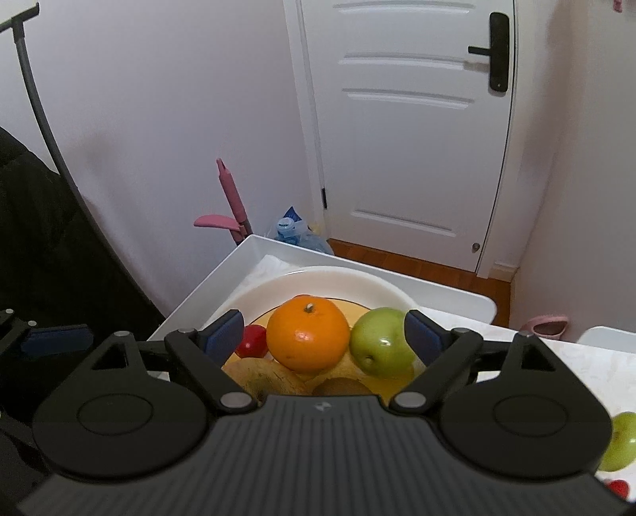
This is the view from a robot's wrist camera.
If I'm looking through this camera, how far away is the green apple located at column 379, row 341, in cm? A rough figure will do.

About 20 centimetres

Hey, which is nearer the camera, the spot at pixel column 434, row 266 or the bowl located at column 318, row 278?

The bowl located at column 318, row 278

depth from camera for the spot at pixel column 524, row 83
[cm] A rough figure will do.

About 67 centimetres

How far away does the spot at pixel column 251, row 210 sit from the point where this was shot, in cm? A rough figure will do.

About 105 centimetres

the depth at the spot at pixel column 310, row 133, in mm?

About 1192 millimetres

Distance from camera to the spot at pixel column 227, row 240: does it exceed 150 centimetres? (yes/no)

No

